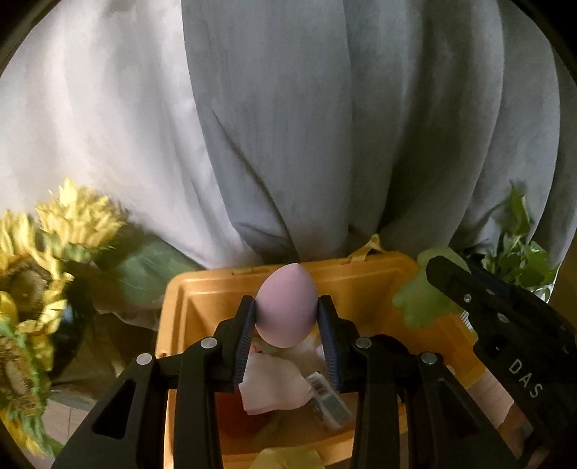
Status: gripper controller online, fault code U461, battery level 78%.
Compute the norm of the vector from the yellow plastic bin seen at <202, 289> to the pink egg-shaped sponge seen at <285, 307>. Around 5.5 inches.
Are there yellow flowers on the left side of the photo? Yes, there are.
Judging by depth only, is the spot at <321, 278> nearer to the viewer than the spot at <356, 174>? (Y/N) N.
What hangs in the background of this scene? Grey and whitish draped fabric hangs in the background.
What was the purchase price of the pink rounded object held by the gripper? The photo does not make it possible to tell the price of that object.
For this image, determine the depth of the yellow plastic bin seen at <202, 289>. Around 8.3 inches.
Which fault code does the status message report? The status message reports fault code U461.
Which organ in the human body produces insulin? The pancreas.
